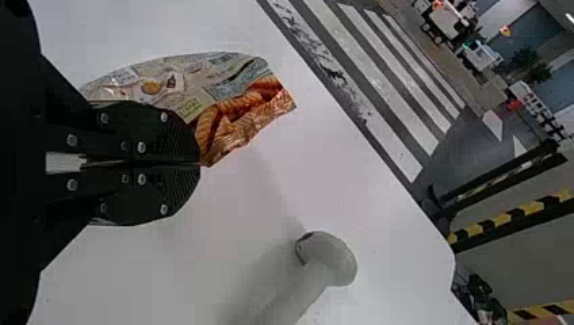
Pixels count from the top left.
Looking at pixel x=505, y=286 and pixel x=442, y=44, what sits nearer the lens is pixel x=505, y=286.
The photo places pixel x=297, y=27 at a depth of 269 cm.
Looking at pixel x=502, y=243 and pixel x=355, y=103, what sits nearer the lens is pixel x=502, y=243.
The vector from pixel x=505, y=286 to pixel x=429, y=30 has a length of 608 cm.
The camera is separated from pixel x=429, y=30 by 651 cm.
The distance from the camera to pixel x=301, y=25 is 277 cm.
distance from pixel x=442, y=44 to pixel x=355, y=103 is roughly 566 cm
